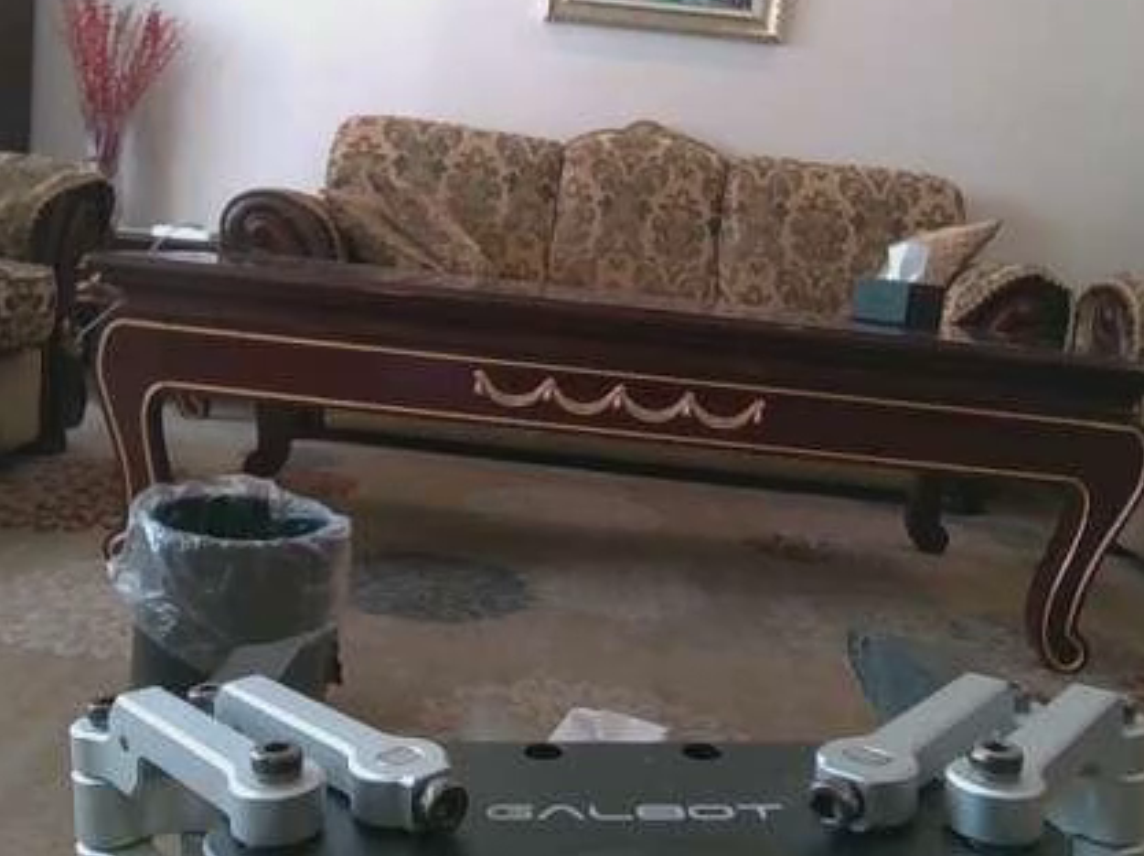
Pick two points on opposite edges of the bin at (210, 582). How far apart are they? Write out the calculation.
True size ≈ 24.6 cm
Opposite edges: (110, 580), (346, 585)
Size in pixels = √((346 − 110)² + (585 − 580)²) = 236 px
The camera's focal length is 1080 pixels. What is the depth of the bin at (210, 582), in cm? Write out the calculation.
Depth = focal length × true size ÷ size in pixels = 1080 × 24.6 ÷ 236 = 112.6 cm
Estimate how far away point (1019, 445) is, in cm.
164.3
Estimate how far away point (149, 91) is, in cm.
369.4
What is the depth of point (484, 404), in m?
1.663
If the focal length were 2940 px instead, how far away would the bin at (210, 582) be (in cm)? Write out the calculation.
Depth = focal length × true size ÷ size in pixels = 2940 × 24.6 ÷ 236 = 306.5 cm
